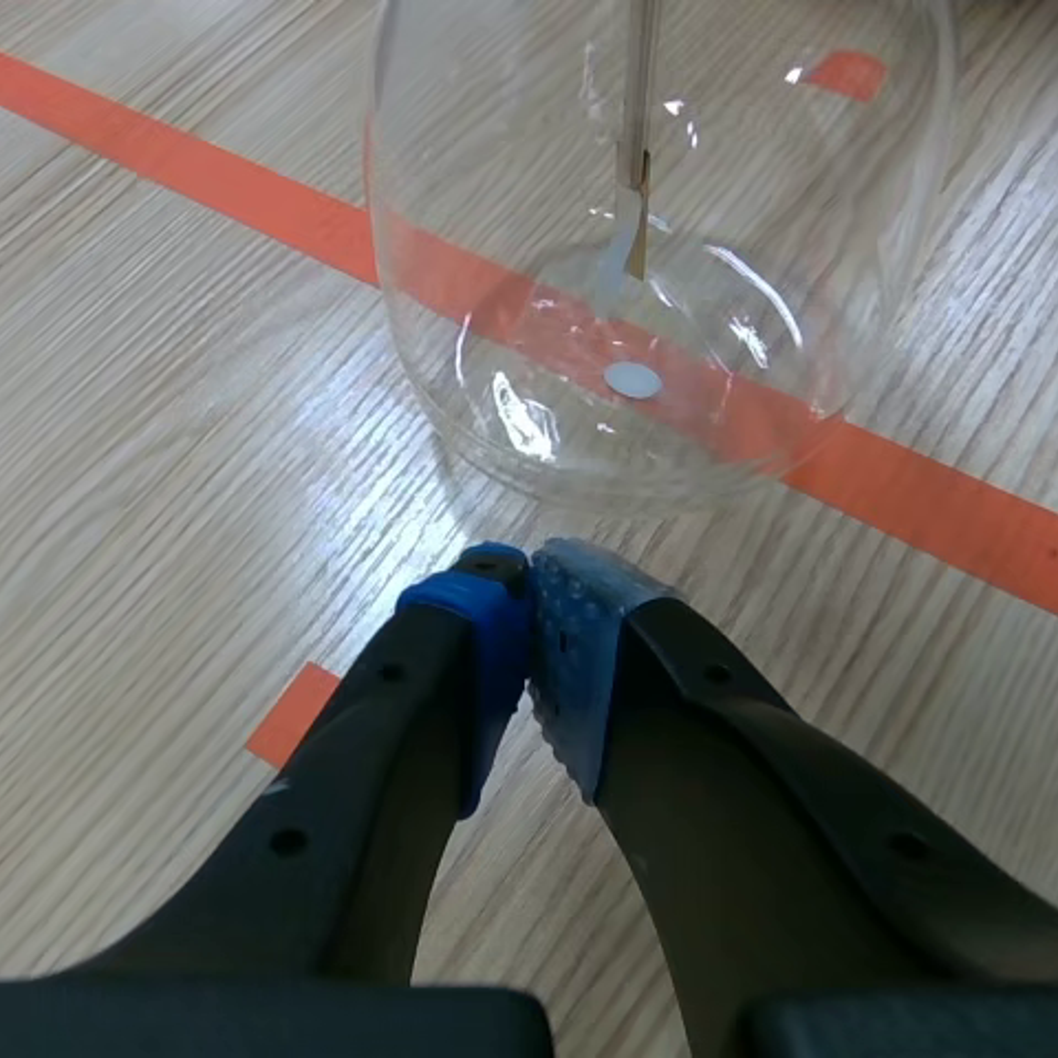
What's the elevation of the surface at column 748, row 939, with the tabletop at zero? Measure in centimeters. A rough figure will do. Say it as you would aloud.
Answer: six centimetres
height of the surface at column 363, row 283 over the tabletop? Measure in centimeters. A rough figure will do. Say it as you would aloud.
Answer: zero centimetres
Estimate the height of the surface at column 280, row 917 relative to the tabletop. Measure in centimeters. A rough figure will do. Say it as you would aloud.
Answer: nine centimetres
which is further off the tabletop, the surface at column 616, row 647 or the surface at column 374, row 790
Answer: the surface at column 374, row 790
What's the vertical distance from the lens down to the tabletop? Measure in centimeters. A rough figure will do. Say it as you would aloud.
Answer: fifteen centimetres
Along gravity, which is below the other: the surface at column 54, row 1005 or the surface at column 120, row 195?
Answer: the surface at column 120, row 195
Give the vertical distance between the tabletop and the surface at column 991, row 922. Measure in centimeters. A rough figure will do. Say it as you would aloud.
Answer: eight centimetres
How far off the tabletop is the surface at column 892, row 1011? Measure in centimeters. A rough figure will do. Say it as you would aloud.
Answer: ten centimetres
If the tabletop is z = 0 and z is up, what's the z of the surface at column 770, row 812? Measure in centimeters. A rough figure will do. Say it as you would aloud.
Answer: seven centimetres
